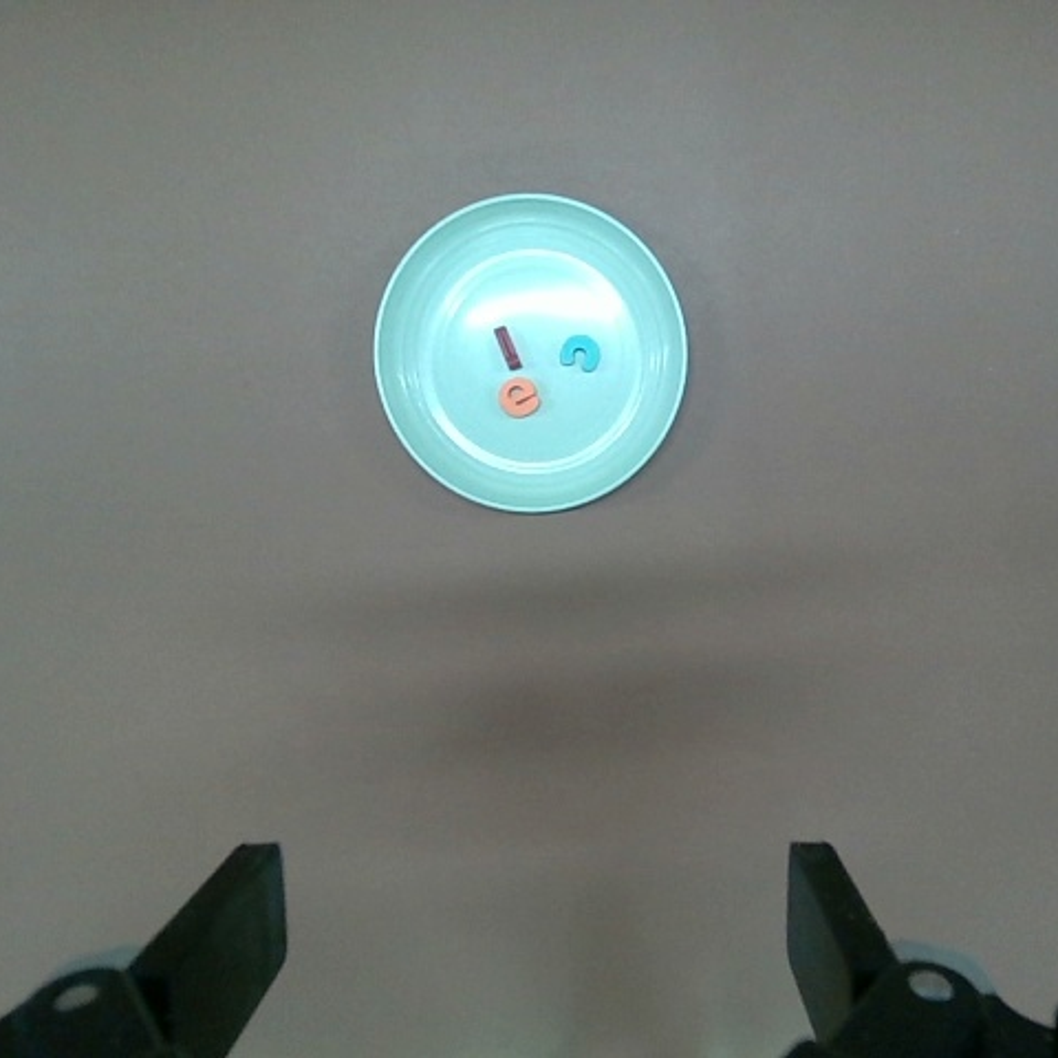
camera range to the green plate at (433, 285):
55 cm.
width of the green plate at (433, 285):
20 cm.
